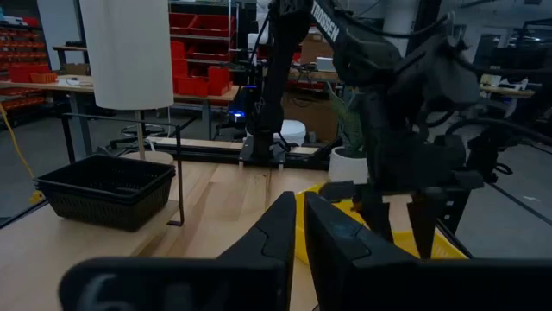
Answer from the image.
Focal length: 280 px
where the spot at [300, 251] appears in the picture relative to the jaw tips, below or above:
Below.
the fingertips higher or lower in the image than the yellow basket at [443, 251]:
Higher.
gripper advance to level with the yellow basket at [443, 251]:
239 millimetres.
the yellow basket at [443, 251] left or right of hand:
Right.
